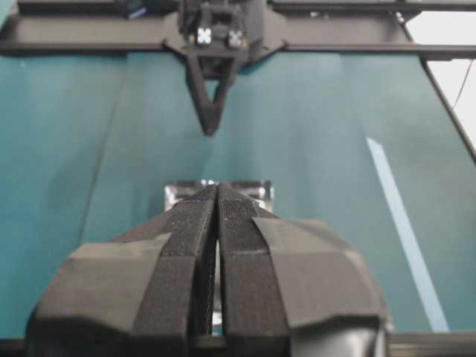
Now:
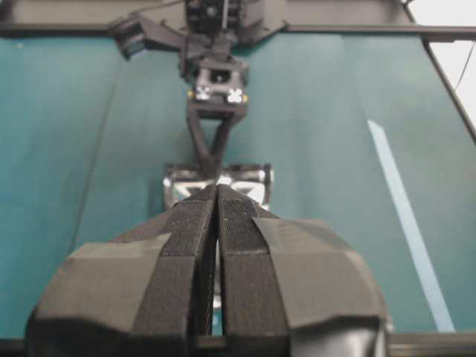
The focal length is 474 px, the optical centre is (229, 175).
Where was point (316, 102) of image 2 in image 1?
[315, 120]
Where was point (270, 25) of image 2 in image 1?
[270, 44]
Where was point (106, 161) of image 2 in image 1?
[108, 178]
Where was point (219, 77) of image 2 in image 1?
moved
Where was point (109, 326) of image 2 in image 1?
on the gripper
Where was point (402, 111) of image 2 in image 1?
[401, 129]
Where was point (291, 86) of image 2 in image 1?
[291, 104]
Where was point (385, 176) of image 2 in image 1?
[384, 194]
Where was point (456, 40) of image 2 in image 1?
[454, 59]
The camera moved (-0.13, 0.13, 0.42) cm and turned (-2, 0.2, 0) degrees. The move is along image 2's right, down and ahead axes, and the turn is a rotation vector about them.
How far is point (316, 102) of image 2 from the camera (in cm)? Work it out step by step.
In image 1: (315, 120)
Lens distortion: small
Without the rotation = (315, 120) rotated by (2, -0.2, 0) degrees = (314, 103)
Shift in x = 314 - 316 = -2 px, too small to triangulate
Estimated depth ~ 62.8 cm
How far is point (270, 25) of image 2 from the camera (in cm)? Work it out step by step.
In image 1: (270, 44)
Lens distortion: small
Without the rotation = (270, 44) rotated by (2, -0.2, 0) degrees = (269, 26)
Shift in x = 269 - 270 = -1 px, too small to triangulate
Estimated depth ~ 74.5 cm
